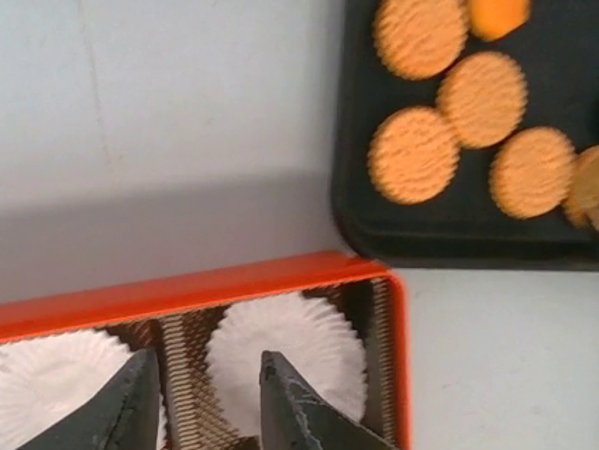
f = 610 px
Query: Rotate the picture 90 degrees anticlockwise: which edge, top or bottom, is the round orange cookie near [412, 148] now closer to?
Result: top
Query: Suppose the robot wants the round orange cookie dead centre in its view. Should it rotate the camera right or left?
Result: right
